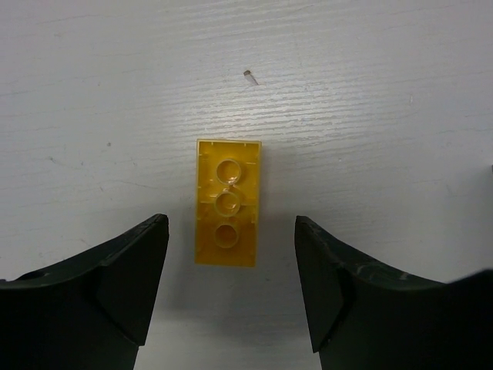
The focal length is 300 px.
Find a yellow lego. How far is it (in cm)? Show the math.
Pixel: (228, 163)
Opposite edges: (225, 265), (229, 140)
Size in the image = √((229 − 225)² + (265 − 140)²) = 125 px
Real size ≈ 6.3 cm
Distance = focal length × real size ÷ size in the image = 300 × 6.3 ÷ 125 = 15.1 cm
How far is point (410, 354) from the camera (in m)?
0.052
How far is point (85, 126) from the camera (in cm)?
17.5
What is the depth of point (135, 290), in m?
0.107
